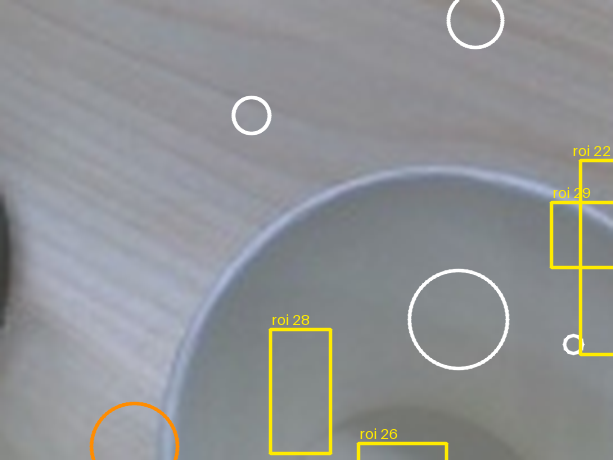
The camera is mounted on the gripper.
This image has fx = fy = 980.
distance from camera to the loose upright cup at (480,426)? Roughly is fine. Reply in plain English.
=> The camera sees the loose upright cup at (480,426) at a depth of 20 cm.
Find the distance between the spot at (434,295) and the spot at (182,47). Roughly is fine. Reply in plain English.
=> Straight-line distance, the spot at (434,295) to the spot at (182,47): 11 cm.
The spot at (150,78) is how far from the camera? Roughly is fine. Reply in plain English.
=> The photo places the spot at (150,78) at a depth of 24 cm.
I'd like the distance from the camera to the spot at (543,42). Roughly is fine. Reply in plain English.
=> From the viewpoint of this photo, the spot at (543,42) is 24 cm away.
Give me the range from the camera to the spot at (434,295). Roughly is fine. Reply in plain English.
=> The spot at (434,295) appears at a camera distance of 16 cm.
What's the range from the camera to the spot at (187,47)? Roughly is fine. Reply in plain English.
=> From the lens, the spot at (187,47) is about 24 cm away.
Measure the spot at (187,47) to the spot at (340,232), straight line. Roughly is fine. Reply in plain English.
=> Measured point to point, the spot at (187,47) and the spot at (340,232) are 11 cm apart.
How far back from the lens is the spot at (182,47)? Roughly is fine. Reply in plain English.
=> Looking through the camera, the spot at (182,47) is about 24 cm away.
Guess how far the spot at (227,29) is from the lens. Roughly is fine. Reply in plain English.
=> The camera sees the spot at (227,29) at a depth of 24 cm.
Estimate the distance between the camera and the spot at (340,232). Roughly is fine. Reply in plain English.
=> The z-distance from the camera to the spot at (340,232) is 14 cm.
